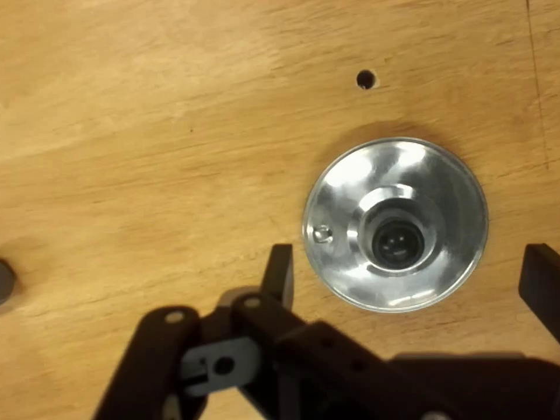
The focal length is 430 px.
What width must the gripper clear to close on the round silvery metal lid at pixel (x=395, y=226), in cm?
about 10 cm

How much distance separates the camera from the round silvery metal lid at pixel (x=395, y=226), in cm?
about 21 cm

